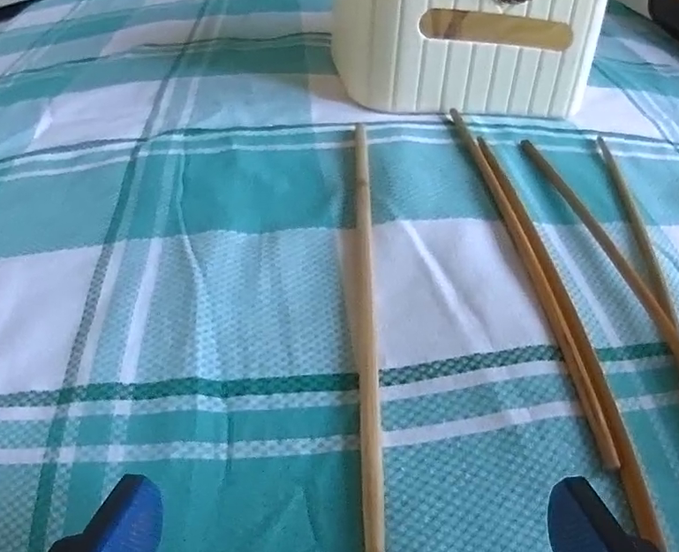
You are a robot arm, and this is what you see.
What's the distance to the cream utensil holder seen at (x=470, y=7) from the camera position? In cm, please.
about 27.3 centimetres

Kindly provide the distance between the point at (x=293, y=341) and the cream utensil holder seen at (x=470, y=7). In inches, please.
about 8.4 inches

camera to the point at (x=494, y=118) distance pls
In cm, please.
about 31.9 centimetres

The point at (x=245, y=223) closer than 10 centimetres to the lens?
no

